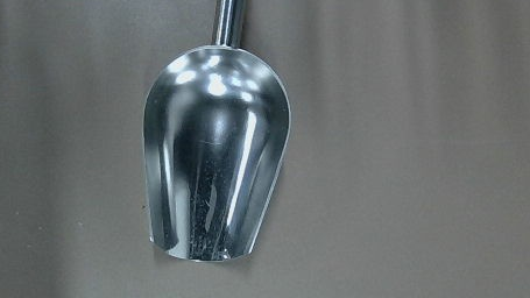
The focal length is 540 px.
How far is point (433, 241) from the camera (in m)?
0.40
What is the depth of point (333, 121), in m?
0.40
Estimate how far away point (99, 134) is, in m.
0.38
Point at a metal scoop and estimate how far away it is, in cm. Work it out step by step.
Pixel: (218, 106)
Edges: (156, 79), (278, 79)
Span in pixels = 278 - 156 = 122 px
True span ~ 7.9 cm
Distance from the camera = focal length * true span / span in pixels = 540 * 7.9 / 122 = 35.0 cm
